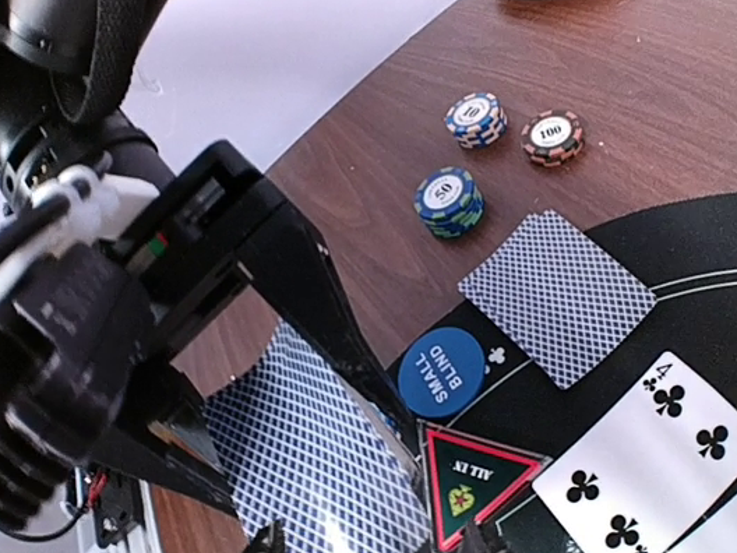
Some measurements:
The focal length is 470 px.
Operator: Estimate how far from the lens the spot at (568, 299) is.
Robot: 21.8 centimeters.
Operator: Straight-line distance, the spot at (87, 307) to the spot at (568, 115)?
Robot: 28.5 centimeters.
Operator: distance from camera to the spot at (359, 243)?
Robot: 33.1 centimeters.
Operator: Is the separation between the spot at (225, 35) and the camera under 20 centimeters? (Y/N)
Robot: N.
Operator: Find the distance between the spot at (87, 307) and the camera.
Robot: 6.5 centimeters.
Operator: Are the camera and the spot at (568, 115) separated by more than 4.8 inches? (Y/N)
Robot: Y.
